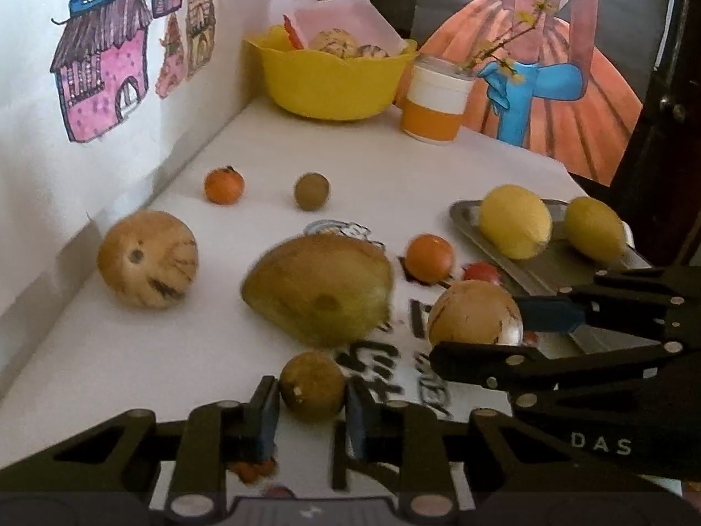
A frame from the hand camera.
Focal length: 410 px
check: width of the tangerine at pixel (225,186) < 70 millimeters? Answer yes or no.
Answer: yes
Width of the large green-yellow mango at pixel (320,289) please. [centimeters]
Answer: The width of the large green-yellow mango at pixel (320,289) is 6.3 centimeters.
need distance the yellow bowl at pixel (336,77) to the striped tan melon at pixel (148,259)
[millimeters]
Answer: Measured in 3D, the distance from the yellow bowl at pixel (336,77) to the striped tan melon at pixel (148,259) is 325 millimeters.
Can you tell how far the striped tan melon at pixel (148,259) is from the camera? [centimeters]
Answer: The striped tan melon at pixel (148,259) has a depth from the camera of 17.9 centimeters.
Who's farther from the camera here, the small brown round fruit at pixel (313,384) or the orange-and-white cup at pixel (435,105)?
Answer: Seen from the camera, of the small brown round fruit at pixel (313,384) and the orange-and-white cup at pixel (435,105) the further one is the orange-and-white cup.
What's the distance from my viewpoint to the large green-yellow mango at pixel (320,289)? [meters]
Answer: The large green-yellow mango at pixel (320,289) is at a depth of 0.170 meters.
